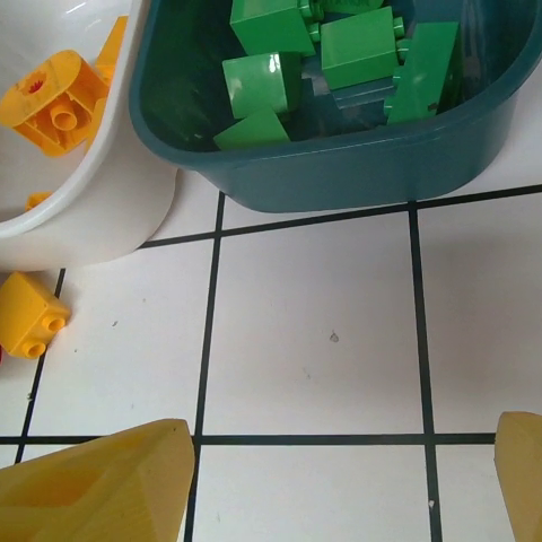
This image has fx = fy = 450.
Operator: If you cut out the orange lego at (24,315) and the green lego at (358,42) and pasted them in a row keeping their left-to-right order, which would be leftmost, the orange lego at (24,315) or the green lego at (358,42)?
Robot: the orange lego
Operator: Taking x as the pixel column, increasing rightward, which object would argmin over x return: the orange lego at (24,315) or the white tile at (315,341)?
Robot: the orange lego
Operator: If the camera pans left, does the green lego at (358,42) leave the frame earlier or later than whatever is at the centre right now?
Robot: earlier
